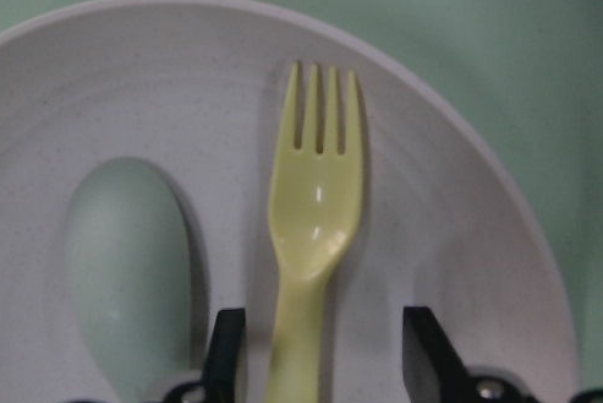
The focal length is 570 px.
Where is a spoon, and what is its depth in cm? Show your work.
Location: (125, 256)
Endpoints: (67, 286), (191, 281)
Size in the image = sqrt((191 - 67)^2 + (286 - 281)^2) = 124 px
Actual size: about 3.5 cm
Distance from the camera = focal length * actual size / size in the image = 570 * 3.5 / 124 = 16.1 cm
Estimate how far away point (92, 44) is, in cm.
14.7
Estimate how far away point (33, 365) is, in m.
0.17
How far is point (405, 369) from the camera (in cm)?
15.6
